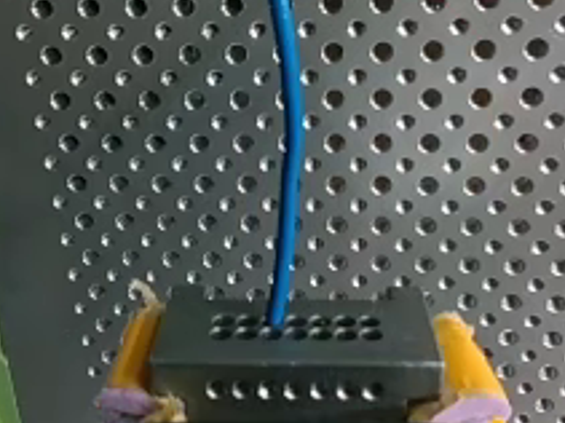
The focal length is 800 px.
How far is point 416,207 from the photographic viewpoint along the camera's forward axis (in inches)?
14.09

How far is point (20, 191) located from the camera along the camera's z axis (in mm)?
380

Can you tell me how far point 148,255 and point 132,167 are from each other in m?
0.046

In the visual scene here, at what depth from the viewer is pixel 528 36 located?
0.317 metres

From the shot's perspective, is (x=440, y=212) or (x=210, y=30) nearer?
(x=210, y=30)

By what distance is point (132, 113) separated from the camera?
1.162 ft

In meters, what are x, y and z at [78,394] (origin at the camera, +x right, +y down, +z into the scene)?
(-0.110, 0.099, 0.435)

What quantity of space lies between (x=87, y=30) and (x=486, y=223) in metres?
0.191

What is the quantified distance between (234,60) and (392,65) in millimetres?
66

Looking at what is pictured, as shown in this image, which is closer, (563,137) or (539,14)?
(539,14)

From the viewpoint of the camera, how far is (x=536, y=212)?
13.88 inches

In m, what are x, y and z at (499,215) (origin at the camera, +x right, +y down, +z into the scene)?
(0.096, 0.002, 0.355)

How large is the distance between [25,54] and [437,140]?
18.0cm

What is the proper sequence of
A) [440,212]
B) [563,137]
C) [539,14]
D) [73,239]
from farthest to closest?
[73,239]
[440,212]
[563,137]
[539,14]

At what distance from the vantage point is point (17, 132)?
36.5cm

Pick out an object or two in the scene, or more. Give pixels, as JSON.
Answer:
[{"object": "black connector", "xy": [293, 362]}]

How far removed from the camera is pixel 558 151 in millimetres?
338

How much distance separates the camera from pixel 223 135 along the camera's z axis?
35.3 centimetres
